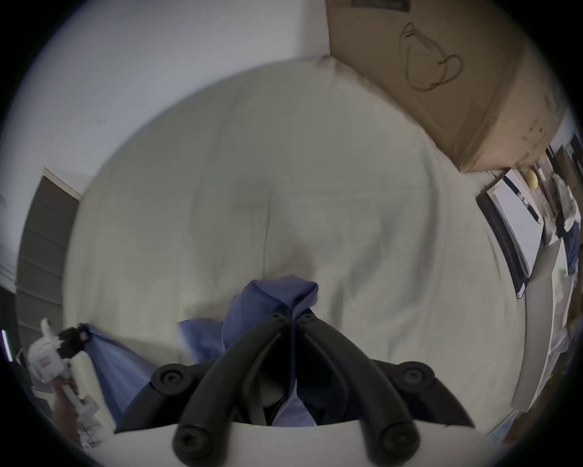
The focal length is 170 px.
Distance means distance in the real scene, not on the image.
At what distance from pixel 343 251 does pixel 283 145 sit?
153mm

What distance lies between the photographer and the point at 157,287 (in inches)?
6.38

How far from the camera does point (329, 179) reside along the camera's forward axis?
0.175m

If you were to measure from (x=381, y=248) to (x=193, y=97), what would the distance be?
25.49 inches

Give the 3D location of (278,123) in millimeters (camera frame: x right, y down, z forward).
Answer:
(-19, -166, 226)

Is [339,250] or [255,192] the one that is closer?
[339,250]

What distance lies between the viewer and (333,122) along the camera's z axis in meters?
0.211

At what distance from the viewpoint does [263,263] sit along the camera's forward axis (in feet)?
0.504

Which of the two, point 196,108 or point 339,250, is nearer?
point 339,250

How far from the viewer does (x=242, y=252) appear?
0.160 meters

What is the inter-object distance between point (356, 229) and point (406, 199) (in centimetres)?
7.0

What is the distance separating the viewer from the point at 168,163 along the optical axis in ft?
0.804

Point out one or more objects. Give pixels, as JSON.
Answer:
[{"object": "pen", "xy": [523, 199]}]

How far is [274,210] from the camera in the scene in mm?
171

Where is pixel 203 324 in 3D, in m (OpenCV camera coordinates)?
(-0.086, 0.089, 0.142)

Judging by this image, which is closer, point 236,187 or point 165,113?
point 236,187

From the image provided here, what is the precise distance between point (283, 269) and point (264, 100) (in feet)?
1.026

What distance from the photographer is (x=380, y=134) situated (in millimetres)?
193
